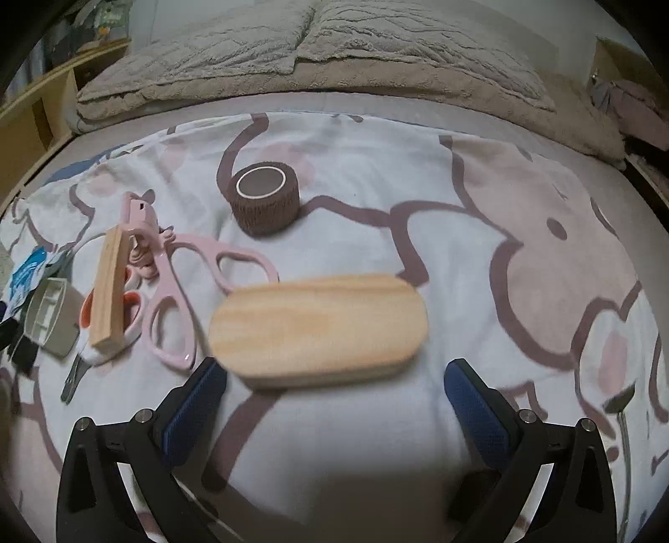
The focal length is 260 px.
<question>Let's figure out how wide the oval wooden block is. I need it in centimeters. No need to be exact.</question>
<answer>4 cm.</answer>
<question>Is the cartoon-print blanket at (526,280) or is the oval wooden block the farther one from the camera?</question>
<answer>The cartoon-print blanket.</answer>
